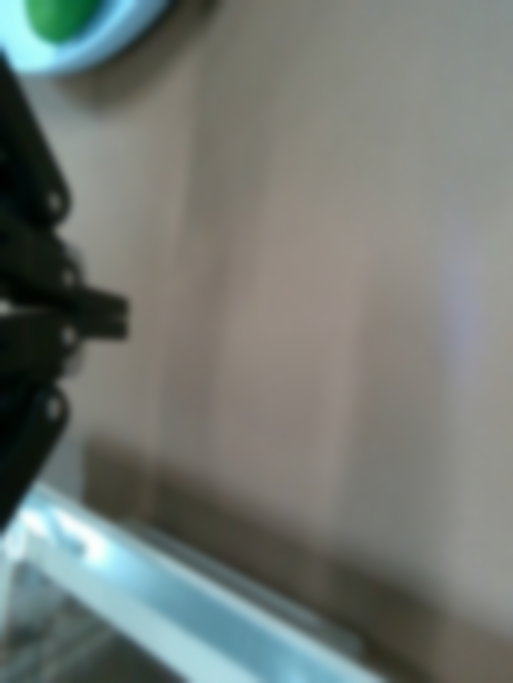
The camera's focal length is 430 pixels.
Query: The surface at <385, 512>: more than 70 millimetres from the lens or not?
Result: Yes.
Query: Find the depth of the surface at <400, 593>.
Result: Around 165 millimetres.
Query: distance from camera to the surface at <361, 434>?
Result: Around 173 millimetres.
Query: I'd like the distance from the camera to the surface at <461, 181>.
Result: Around 157 millimetres.
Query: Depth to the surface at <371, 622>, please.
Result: Around 170 millimetres.
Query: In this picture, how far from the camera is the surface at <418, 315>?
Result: Around 163 millimetres.
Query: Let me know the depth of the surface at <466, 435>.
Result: Around 154 millimetres.
